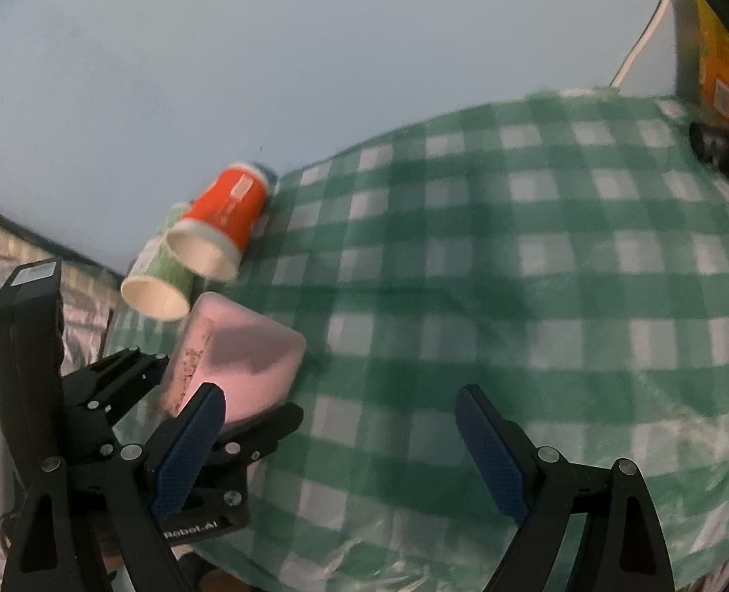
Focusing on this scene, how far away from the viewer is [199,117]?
261 mm

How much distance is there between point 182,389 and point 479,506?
0.172m

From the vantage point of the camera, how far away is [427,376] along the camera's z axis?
0.609ft

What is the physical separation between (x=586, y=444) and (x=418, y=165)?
245 mm

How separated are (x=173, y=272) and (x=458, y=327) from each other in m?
0.282

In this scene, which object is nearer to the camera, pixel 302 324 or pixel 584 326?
pixel 584 326

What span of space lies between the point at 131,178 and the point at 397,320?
402mm

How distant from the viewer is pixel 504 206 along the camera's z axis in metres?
0.207

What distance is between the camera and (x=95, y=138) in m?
0.250

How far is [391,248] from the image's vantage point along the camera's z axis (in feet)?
0.776

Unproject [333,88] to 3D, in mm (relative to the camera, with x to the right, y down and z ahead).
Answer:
(-24, -191, 244)

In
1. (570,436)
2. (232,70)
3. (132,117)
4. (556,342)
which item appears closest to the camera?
(570,436)

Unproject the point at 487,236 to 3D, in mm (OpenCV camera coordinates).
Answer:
(85, -41, 204)

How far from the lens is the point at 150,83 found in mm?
208

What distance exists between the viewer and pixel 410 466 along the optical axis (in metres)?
0.165

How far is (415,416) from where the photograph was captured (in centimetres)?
17.8

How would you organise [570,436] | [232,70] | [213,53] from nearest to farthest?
[570,436], [213,53], [232,70]

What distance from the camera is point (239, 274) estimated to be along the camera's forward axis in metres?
0.310

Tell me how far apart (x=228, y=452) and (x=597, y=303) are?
21.6cm

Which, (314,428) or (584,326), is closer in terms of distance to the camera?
(584,326)

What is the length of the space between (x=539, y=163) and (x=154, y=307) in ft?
1.411

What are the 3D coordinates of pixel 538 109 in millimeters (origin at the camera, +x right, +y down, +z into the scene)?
(163, -170, 222)

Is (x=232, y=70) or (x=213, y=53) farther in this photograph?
(x=232, y=70)
